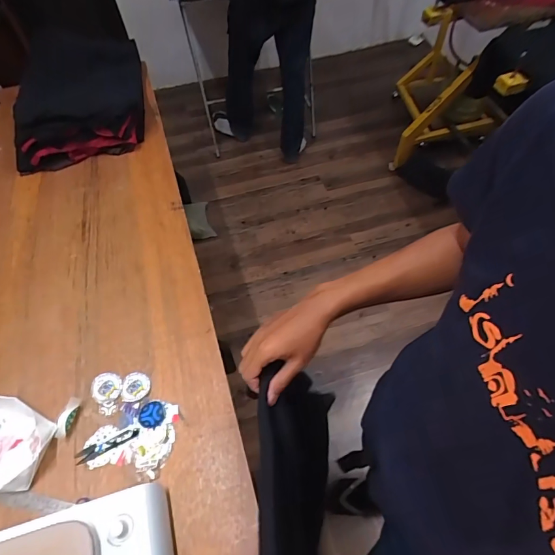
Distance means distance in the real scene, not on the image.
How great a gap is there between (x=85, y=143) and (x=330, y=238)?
3.994ft

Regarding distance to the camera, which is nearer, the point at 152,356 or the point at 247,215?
the point at 152,356

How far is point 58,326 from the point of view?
863 mm

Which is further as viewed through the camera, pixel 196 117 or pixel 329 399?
pixel 196 117

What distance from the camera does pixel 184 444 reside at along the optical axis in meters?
0.743

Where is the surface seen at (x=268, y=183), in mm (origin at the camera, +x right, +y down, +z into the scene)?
(-53, -532, 2212)

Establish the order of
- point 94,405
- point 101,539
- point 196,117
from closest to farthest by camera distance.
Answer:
point 101,539 → point 94,405 → point 196,117

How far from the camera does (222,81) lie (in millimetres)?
2593

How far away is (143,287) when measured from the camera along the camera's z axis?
3.037ft

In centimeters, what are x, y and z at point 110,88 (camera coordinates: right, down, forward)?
(-46.7, -52.9, 109.9)

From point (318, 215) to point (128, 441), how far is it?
5.095 ft

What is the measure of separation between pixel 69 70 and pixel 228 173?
1228 mm

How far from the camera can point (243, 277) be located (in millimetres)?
1822

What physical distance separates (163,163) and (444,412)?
1.027 metres

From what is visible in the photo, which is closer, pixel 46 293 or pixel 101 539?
pixel 101 539

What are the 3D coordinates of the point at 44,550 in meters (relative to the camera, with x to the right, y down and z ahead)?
(-0.345, 0.402, 0.579)

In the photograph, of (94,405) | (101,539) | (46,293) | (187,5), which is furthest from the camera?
(187,5)

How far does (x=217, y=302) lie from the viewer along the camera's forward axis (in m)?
1.745

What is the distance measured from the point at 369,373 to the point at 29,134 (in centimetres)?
139.8

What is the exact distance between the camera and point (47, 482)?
70.9 cm

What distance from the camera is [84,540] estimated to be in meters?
0.587

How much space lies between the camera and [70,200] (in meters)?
1.082
